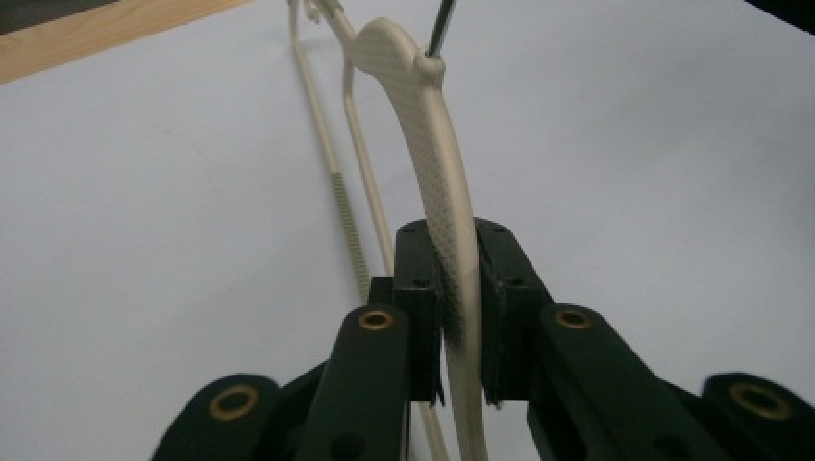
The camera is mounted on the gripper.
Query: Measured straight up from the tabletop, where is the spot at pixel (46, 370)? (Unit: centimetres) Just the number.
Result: 0.0
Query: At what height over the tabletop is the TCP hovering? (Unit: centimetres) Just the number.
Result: 8.7
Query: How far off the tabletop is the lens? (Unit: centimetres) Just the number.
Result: 18.8
